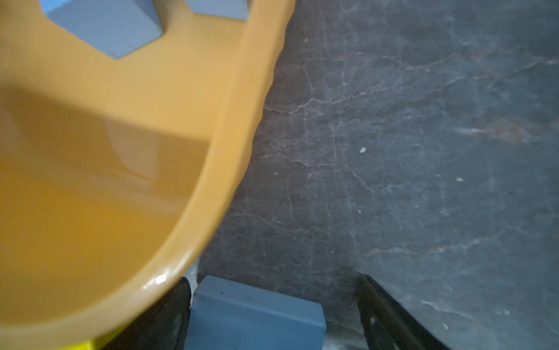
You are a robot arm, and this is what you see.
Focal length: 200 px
Operator: Which half of the picture (right or left) would you mask so that the part of the yellow tub at column 127, row 136 disappears?
Robot: left
Operator: Turned upside down by a half turn, would the image show the yellow tub at column 127, row 136 in its left half?
Robot: no
